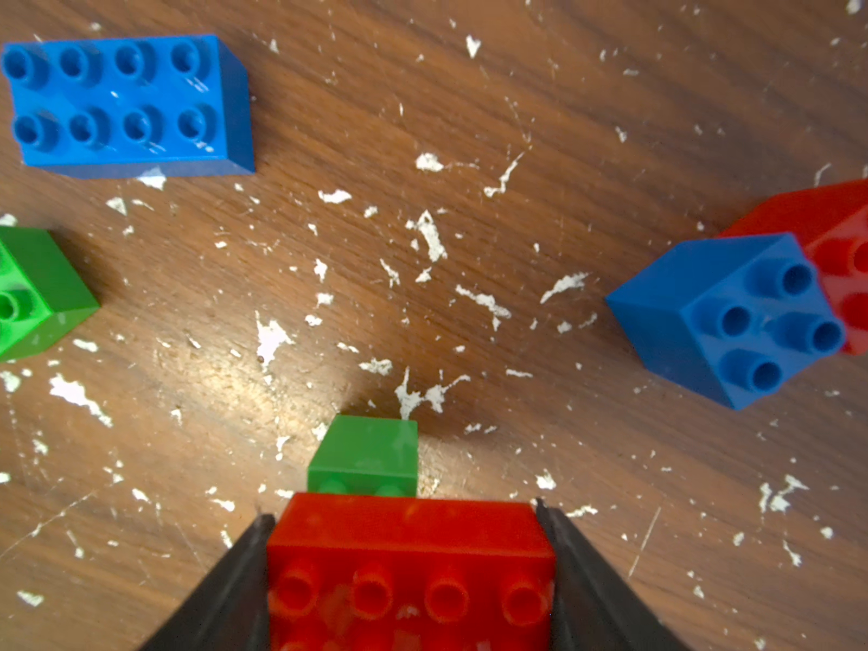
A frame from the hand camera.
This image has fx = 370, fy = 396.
Input: Scanning the camera image from right to left, does the small blue brick at (725, 315) show up later than the gripper?
Output: no
Input: To find the green square brick at (5, 288) in the image after spotting the small blue brick at (725, 315), should I look right or left?
Output: left
